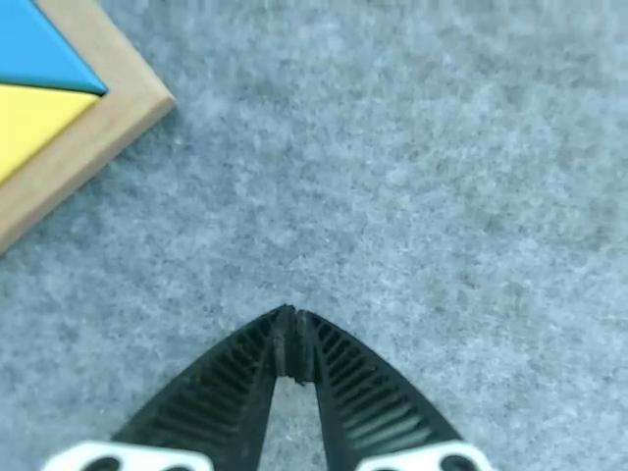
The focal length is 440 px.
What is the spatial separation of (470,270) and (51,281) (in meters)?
0.116

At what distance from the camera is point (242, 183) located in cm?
12.0

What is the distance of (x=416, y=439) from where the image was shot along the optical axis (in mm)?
80

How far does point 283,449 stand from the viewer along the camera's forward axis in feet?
0.426

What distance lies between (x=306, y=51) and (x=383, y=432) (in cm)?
9.3

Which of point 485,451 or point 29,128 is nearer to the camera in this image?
point 29,128

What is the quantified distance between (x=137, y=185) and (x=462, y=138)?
0.291 ft

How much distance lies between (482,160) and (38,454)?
0.494 ft

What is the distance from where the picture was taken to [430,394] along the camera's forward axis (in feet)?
0.430

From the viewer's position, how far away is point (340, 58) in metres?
0.117

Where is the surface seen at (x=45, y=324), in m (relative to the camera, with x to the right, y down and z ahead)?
(-0.077, 0.024, 0.121)

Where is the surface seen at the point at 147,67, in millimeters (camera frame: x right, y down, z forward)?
(-43, -41, 108)

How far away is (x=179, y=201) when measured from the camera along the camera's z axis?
11.9cm

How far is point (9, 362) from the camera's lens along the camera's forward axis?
12.2 centimetres

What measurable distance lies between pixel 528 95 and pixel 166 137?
0.323ft

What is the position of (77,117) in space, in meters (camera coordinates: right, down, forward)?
(-0.060, -0.029, 0.107)

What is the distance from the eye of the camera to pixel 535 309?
0.129 metres

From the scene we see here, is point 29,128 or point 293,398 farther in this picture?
point 293,398

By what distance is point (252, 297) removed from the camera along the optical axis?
0.124 m

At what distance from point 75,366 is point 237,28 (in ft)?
0.333
